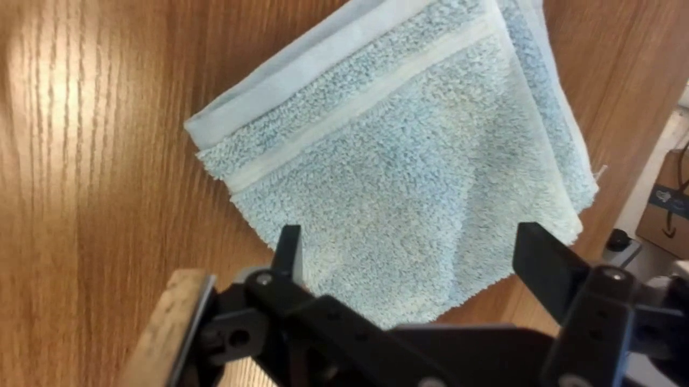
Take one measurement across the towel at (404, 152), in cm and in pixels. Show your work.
Actual size: about 17.5 cm
Opposite edges: (258, 233), (555, 69)
Size in the image = sqrt((555 - 258)^2 + (233 - 69)^2) = 339 px
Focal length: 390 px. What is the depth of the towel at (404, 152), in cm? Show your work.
Depth = focal length * actual size / size in the image = 390 * 17.5 / 339 = 20.1 cm
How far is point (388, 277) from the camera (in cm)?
23.3
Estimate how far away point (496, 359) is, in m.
0.082
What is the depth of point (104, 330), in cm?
22.3
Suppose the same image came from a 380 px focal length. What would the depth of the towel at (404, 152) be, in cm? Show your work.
Depth = focal length * actual size / size in the image = 380 * 17.5 / 339 = 19.6 cm
